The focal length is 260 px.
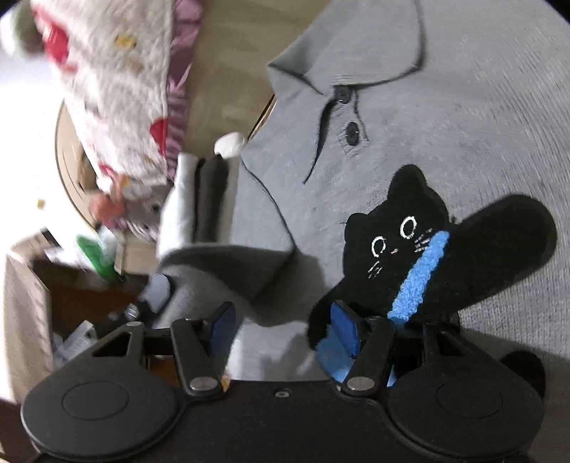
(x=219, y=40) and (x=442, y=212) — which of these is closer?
(x=442, y=212)

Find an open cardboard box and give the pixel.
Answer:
(25, 303)

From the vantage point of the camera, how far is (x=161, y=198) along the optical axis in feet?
2.642

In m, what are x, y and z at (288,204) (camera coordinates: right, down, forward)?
(0.009, -0.043, 0.283)

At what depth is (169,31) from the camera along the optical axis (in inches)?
11.59

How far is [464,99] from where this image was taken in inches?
3.96

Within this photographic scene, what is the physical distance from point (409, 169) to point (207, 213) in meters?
0.441

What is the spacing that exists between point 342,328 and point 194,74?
50.2 cm

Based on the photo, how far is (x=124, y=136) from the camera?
0.594 metres

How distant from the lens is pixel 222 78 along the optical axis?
425mm

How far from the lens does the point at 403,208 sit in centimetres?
14.5

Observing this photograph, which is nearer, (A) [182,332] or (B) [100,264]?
(A) [182,332]

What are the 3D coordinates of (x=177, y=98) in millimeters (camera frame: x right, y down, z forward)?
(-208, -297, 453)

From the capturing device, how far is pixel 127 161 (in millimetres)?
733

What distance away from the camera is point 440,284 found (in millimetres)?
113

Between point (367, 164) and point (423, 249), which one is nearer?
point (423, 249)

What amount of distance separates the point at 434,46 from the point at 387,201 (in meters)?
0.115

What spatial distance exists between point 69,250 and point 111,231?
0.232 metres
